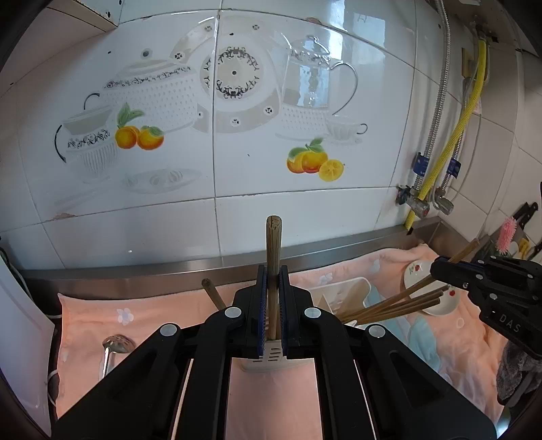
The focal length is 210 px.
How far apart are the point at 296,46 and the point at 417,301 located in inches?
13.21

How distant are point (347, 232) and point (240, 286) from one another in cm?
23.4

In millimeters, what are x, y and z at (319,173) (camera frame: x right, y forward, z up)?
(70, 305, 69)

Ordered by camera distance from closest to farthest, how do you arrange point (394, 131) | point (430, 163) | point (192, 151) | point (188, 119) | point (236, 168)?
point (188, 119), point (192, 151), point (236, 168), point (394, 131), point (430, 163)

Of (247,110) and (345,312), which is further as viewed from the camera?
(345,312)

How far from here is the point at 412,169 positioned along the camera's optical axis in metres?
0.37

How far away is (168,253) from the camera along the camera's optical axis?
0.988ft

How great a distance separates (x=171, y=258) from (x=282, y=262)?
18.8 centimetres

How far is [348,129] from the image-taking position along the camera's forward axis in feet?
0.91

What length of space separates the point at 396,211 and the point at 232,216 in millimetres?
368

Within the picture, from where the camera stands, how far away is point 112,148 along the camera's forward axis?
0.619 ft

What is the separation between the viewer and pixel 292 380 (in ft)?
0.86

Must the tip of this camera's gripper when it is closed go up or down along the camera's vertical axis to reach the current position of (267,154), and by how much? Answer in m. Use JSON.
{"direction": "up", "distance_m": 0.119}

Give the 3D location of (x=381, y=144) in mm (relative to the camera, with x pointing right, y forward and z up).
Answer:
(186, 308, 129)

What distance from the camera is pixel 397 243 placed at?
456 mm

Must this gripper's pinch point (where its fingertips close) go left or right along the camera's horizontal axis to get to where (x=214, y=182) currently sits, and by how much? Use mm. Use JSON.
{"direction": "left", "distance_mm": 76}

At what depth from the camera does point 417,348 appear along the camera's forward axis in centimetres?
29.0

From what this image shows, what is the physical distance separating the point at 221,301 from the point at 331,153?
0.25m

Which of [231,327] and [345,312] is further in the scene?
[345,312]

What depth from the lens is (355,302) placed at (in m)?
0.29

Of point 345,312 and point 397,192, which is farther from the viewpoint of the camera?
point 397,192

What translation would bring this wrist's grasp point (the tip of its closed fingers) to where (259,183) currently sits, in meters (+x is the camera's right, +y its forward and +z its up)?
(-0.018, 0.155, 0.083)

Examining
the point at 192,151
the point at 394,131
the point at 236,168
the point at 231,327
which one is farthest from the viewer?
the point at 394,131

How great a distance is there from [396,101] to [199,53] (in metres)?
0.31

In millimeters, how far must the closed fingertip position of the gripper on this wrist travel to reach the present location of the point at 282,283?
27

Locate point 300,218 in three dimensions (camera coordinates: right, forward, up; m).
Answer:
(0.045, 0.346, 0.000)

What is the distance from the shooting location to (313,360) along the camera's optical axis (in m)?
0.29
